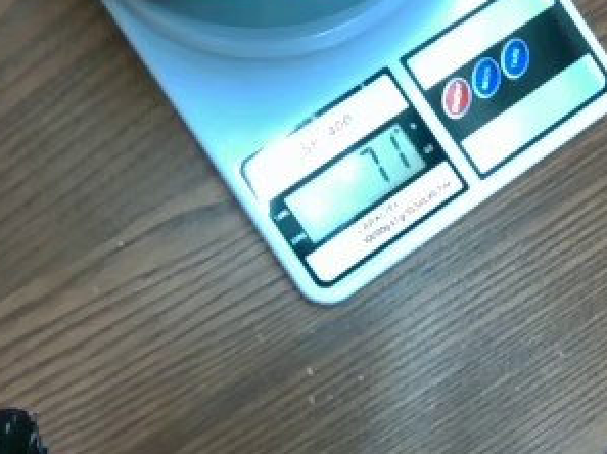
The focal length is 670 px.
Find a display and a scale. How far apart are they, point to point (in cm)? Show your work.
Display: pixel (358, 180), depth ≈ 24.7 cm
Scale: pixel (372, 113), depth ≈ 24.9 cm
Difference in the image plane ≈ 2.6 cm
Depth difference = 24.9 - 24.7 = 0.2 cm
Straight-line distance = sqrt(difference in the image plane^2 + depth difference^2) = sqrt(2.6^2 + 0.2^2) = 2.6 cm
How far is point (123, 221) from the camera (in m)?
0.256
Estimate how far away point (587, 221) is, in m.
0.269
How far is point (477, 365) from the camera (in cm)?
25.7
